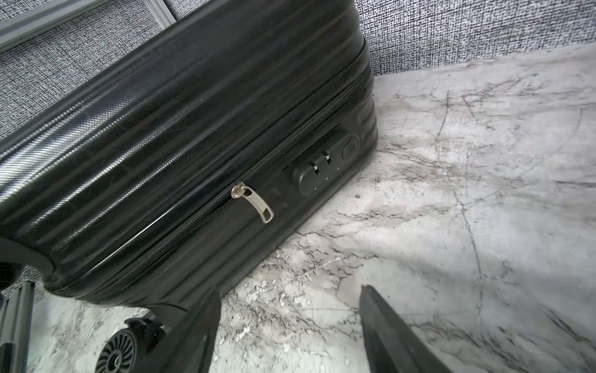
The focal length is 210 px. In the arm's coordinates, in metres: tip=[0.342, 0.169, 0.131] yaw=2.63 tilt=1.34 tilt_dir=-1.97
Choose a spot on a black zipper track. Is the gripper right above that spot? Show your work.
Black zipper track: pixel (306, 129)
Spot straight below the gripper: (353, 359)
Gap right in the picture ≈ 0.016 m, ignoring height (the point only appears left of the landing spot because of the viewpoint)
Gap up in the picture ≈ 0.123 m
Picture right, in the arm's axes = (cos(yaw), sin(yaw)) = (cos(2.63), sin(2.63)) = (-0.872, 0.490)
Picture up, in the arm's axes = (-sin(yaw), cos(yaw)) = (-0.490, -0.872)
Move = gap right × picture right + gap up × picture up = 0.016 × (-0.872, 0.490) + 0.123 × (-0.490, -0.872) = (-0.074, -0.099) m
New position = tip + move = (0.342, 0.169) + (-0.074, -0.099) = (0.268, 0.070) m
Distance to move = √((-0.074)² + (-0.099)²) = 0.124 m
Lined up (within 0.02 m)? 0.124 ≥ 0.02, so no
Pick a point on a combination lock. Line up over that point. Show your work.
Combination lock: pixel (322, 164)
Spot straight below the gripper: (353, 359)
Gap right in the picture ≈ 0.017 m, ignoring height (the point only appears left of the landing spot because of the viewpoint)
Gap up in the picture ≈ 0.127 m
Picture right, in the arm's axes = (cos(yaw), sin(yaw)) = (cos(2.63), sin(2.63)) = (-0.872, 0.490)
Picture up, in the arm's axes = (-sin(yaw), cos(yaw)) = (-0.490, -0.872)
Move = gap right × picture right + gap up × picture up = 0.017 × (-0.872, 0.490) + 0.127 × (-0.490, -0.872) = (-0.077, -0.102) m
New position = tip + move = (0.342, 0.169) + (-0.077, -0.102) = (0.265, 0.067) m
Distance to move = √((-0.077)² + (-0.102)²) = 0.128 m
Lined up already (within 0.02 m)? 0.128 ≥ 0.02, so no
